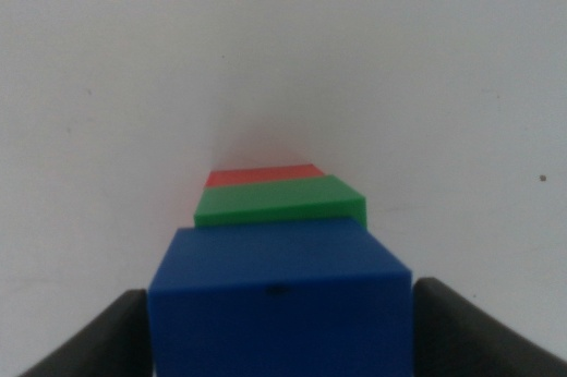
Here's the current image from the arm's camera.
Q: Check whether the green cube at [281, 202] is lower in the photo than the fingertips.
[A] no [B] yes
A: A
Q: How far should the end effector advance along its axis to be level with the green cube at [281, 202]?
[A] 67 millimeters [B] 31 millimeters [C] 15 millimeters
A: A
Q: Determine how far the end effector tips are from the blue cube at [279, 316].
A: 6 millimeters
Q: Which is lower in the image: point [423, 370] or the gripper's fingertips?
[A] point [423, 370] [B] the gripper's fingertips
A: A
